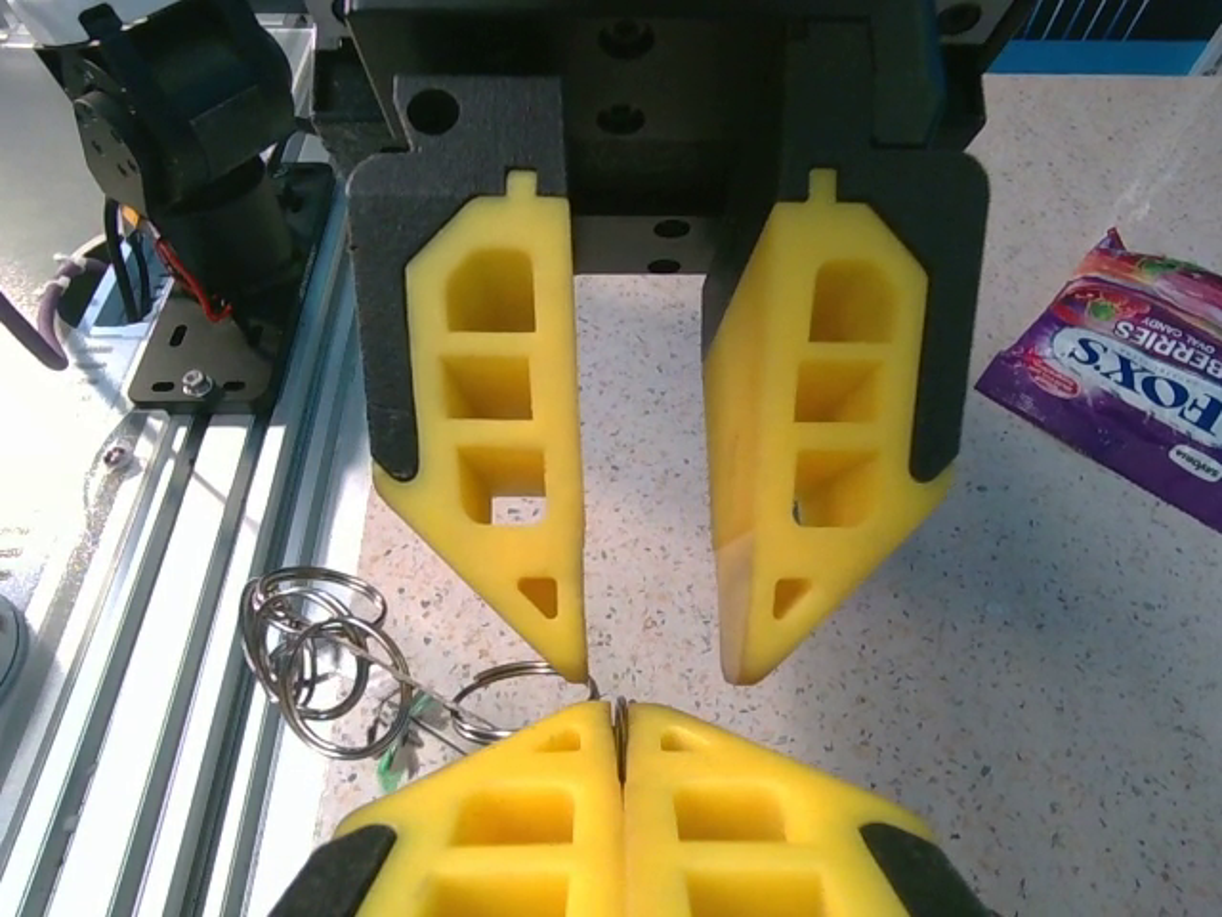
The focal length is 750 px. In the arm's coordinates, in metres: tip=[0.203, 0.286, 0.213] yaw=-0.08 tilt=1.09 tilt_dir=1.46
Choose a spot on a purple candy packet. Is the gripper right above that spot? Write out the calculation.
Purple candy packet: pixel (1114, 371)
Where the gripper would land: (586, 908)
Gap right in the picture ~ 0.262 m
Gap up in the picture ~ 0.233 m
Picture right, in the arm's axes = (cos(yaw), sin(yaw)) = (cos(-0.08), sin(-0.08)) = (0.997, -0.080)
Picture up, in the arm's axes = (-sin(yaw), cos(yaw)) = (0.080, 0.997)
Move = gap right * picture right + gap up * picture up = 0.262 * (0.997, -0.080) + 0.233 * (0.080, 0.997) = (0.280, 0.211) m
Goal = tip + move = (0.203, 0.286) + (0.280, 0.211) = (0.483, 0.497) m
Distance to move = sqrt(0.280**2 + 0.211**2) = 0.351 m
Lined up (within 0.02 m)? 0.351 >= 0.02, so no
